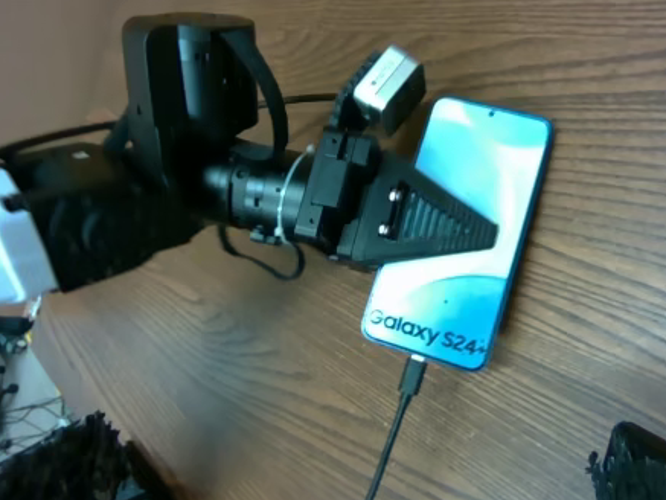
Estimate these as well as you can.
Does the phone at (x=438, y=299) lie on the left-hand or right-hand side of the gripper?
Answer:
Right.
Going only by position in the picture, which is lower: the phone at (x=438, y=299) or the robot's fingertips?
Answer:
The robot's fingertips.
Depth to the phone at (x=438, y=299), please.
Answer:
0.287 m.
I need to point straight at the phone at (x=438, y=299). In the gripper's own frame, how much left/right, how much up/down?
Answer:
0.040 m to the right, 0.066 m down.
